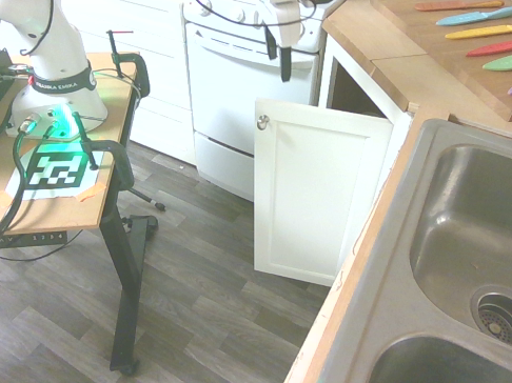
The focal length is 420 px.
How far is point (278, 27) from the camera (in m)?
0.729
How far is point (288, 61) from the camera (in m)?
0.825
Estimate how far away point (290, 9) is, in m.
0.720
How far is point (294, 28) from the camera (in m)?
0.736
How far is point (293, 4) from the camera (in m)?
0.722
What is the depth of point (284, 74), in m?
0.847
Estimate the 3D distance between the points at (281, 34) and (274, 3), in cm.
5.3
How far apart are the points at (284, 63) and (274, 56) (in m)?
0.098
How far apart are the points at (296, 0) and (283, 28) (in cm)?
5.4
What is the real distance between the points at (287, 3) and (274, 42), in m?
0.181
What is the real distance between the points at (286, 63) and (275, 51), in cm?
9.5
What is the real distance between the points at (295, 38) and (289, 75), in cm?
11.8
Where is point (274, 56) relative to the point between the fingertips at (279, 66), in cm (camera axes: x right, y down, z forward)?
-1.1, -2.8, 2.8
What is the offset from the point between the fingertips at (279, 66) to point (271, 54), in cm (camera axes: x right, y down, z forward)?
-1.8, -3.1, 2.3
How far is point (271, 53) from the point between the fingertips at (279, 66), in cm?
4.4
